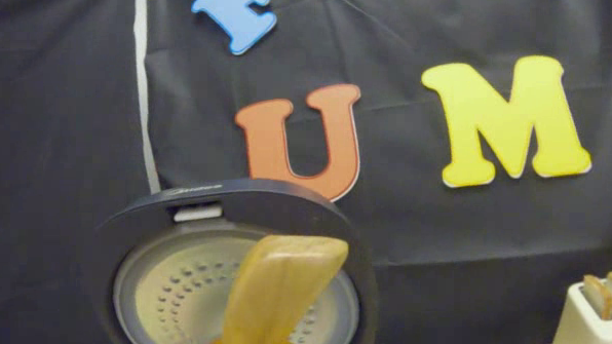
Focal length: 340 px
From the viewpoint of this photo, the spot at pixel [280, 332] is 9 cm away.
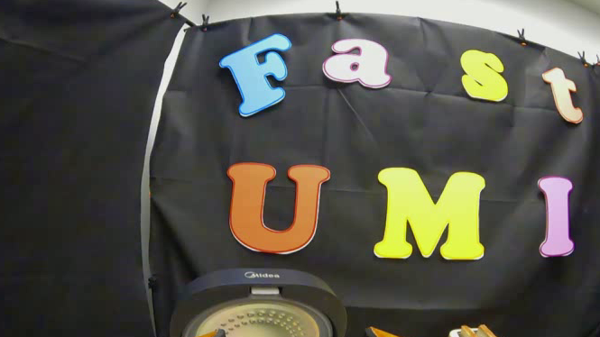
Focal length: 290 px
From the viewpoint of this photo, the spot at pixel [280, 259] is 77 cm away.
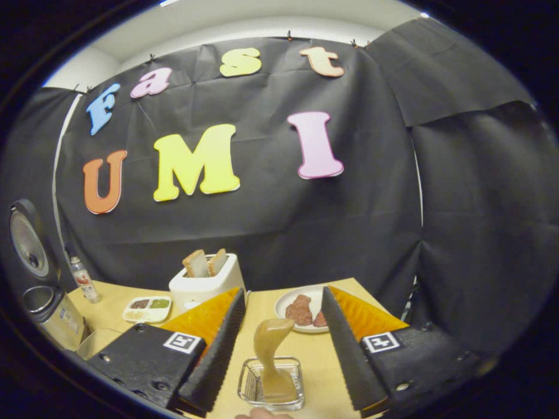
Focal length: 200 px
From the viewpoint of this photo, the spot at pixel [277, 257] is 66 cm away.
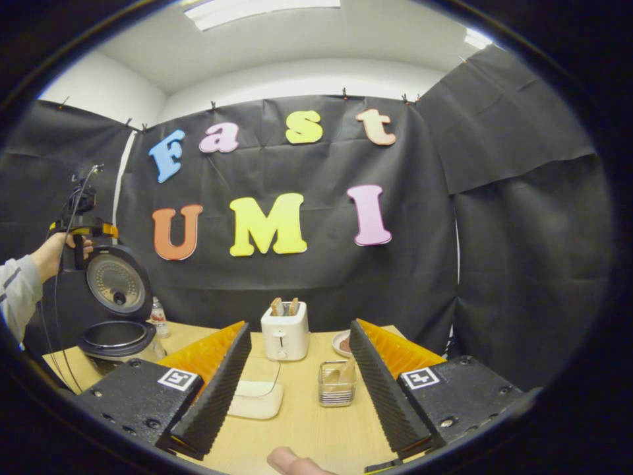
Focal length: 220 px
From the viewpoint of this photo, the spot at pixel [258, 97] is 105 cm away.
